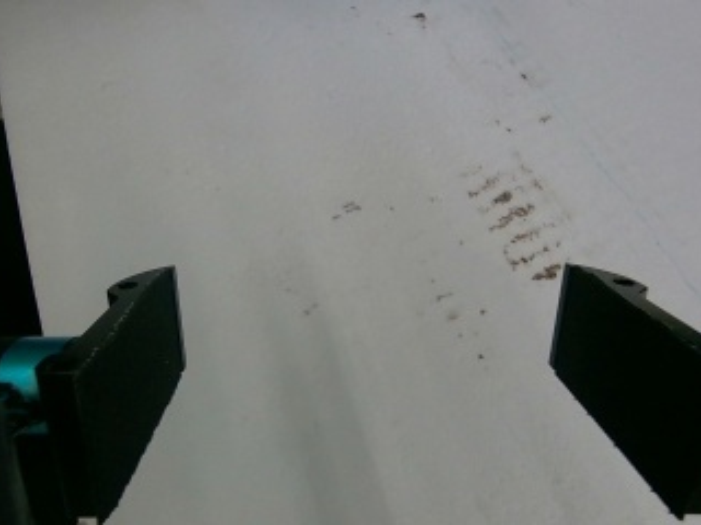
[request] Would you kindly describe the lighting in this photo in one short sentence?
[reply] The lighting is rather dim and soft, with a faint shadow on the pale surface.
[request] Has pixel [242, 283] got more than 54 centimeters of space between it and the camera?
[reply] No.
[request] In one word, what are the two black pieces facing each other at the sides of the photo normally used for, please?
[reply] Gripping
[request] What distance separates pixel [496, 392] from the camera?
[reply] 21.9 centimeters.
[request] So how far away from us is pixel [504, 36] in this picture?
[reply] 29.9 centimeters.
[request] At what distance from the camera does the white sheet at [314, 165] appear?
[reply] 25.7 centimeters.
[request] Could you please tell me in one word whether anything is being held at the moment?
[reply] No
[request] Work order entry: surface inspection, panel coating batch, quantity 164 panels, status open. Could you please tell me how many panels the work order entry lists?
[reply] The work order entry lists 164 panels.
